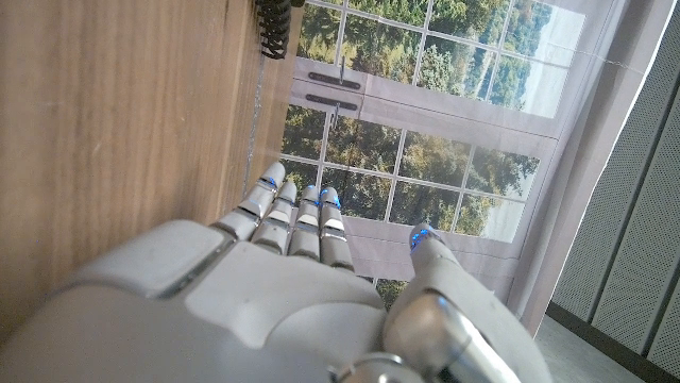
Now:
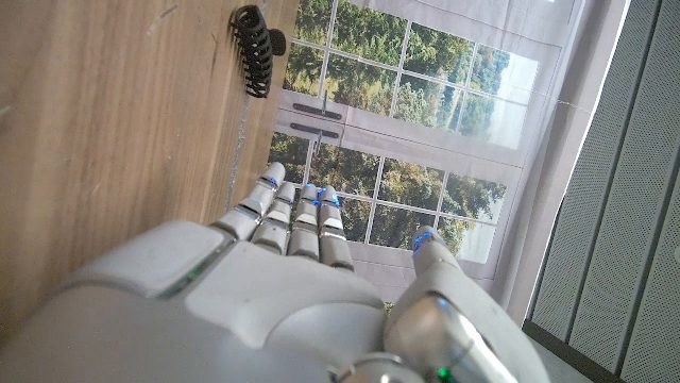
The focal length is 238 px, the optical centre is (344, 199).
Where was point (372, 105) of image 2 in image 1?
[393, 72]
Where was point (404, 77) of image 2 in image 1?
[429, 38]
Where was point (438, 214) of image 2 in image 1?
[462, 191]
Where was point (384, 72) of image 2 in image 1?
[407, 34]
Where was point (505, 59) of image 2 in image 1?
[546, 13]
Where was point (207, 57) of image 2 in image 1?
[219, 0]
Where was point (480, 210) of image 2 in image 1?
[509, 186]
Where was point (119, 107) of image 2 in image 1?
[117, 45]
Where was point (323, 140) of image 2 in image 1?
[340, 113]
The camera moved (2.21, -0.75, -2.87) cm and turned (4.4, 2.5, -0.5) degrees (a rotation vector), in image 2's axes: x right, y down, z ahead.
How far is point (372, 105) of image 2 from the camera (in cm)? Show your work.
In image 1: (393, 72)
Lens distortion: small, but non-square pixels can throw off triangulation
Depth ~ 63.3 cm
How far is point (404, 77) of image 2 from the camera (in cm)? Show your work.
In image 1: (429, 38)
Lens distortion: small, but non-square pixels can throw off triangulation
Depth ~ 63.6 cm
